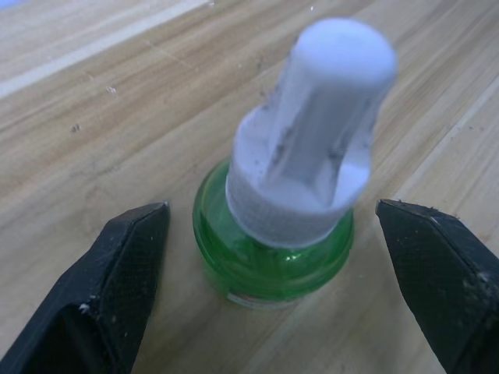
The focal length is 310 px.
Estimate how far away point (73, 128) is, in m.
0.124
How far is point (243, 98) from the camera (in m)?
0.138
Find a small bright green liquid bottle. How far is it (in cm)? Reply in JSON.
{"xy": [259, 276], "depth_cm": 7.2}
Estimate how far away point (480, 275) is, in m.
0.059
